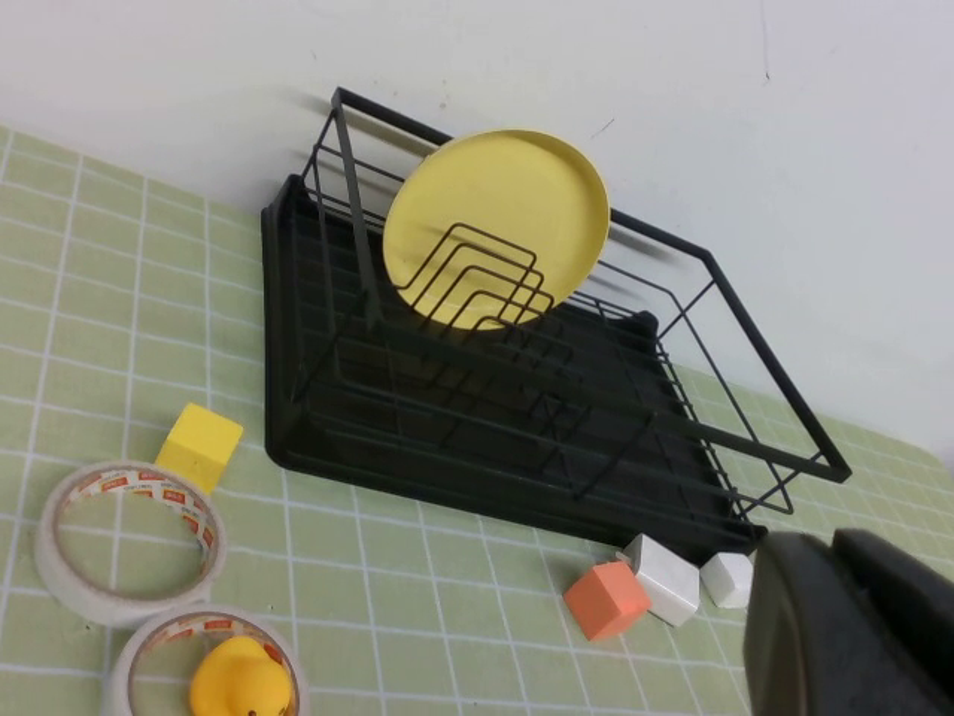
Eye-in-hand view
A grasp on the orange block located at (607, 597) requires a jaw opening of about 4.9 cm.
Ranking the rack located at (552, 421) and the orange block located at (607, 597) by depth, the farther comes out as the rack.
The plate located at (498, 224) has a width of 18.7 cm.
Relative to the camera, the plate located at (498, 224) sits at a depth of 75.3 cm.
